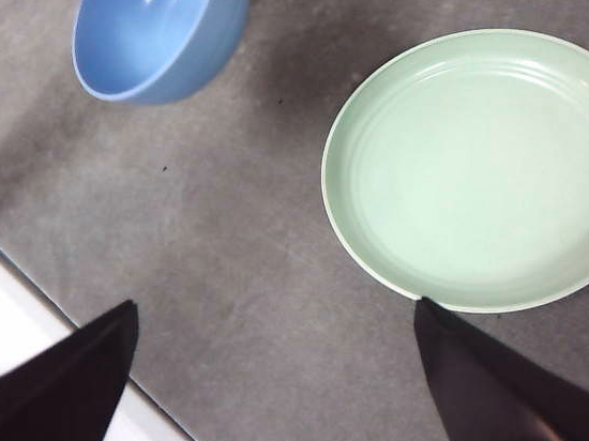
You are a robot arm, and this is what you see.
Is it at most 15 centimeters in a straight line from the gripper's fingertips to the green plate near x=466, y=160?
no
Determine whether the gripper lies to the right or left of the blue bowl near x=154, y=34 in image coordinates.
right
On the screen, to get to the blue bowl near x=154, y=34, which vertical direction does the green plate near x=466, y=160 need to take?
up
